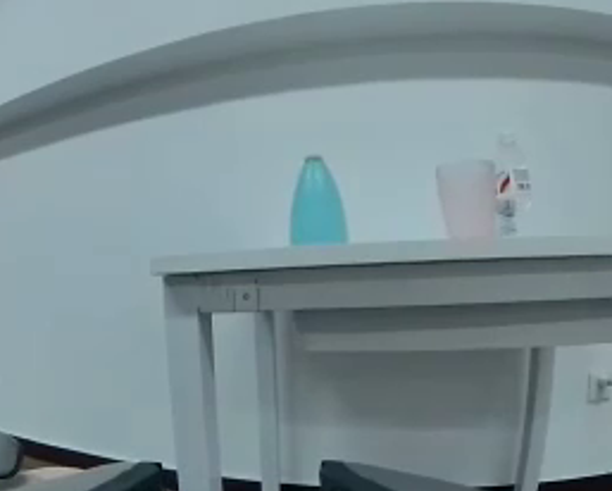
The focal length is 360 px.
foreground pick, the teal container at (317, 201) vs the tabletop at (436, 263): tabletop
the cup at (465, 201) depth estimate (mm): 441
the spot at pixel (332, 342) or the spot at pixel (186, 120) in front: spot at pixel (332, 342)
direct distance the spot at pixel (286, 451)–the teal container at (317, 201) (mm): 857
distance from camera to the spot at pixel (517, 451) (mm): 915
